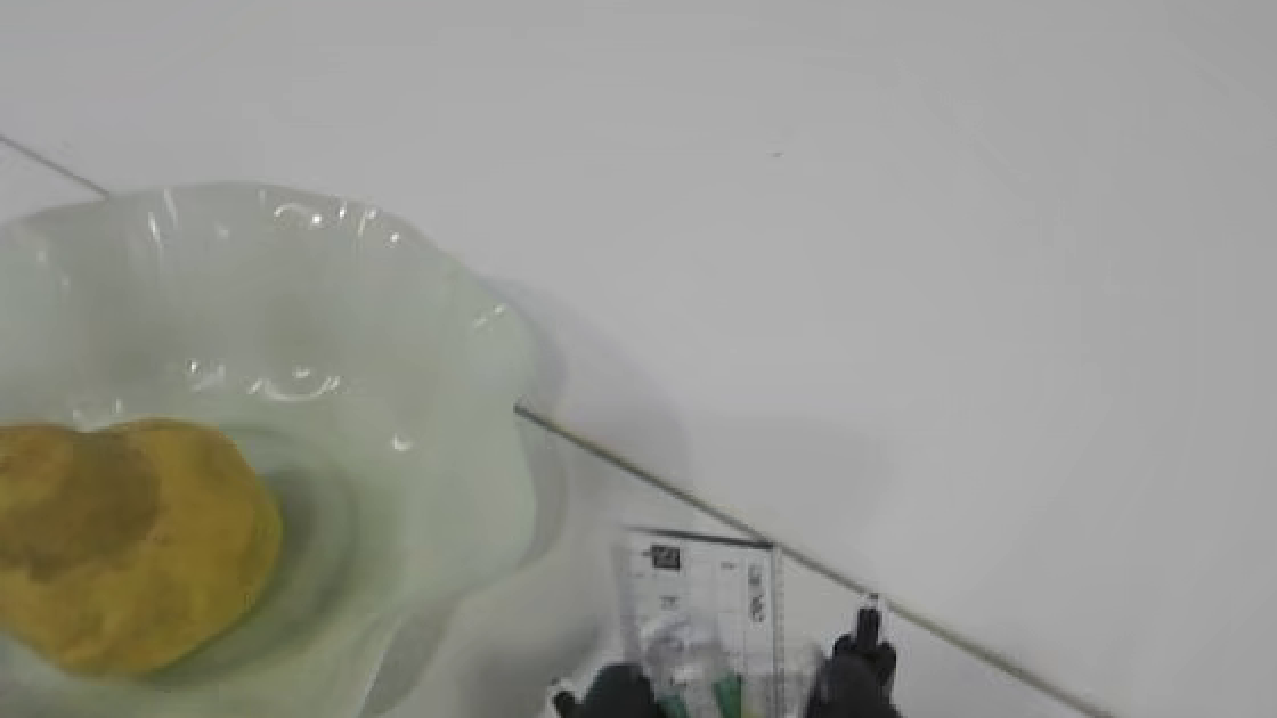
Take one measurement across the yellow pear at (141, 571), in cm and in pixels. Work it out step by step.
True size ~ 6.8 cm
Edge pixels: (141, 422), (141, 673)
Size in pixels = 673 - 422 = 251 px
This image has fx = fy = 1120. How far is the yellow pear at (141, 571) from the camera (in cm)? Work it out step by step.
Depth = focal length * true size / size in pixels = 1120 * 6.8 / 251 = 30.3 cm
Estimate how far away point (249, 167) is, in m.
0.465
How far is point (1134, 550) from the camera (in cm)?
36.1
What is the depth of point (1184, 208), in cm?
45.7
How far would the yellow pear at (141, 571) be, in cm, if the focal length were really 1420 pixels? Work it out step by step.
Depth = focal length * true size / size in pixels = 1420 * 6.8 / 251 = 38.5 cm
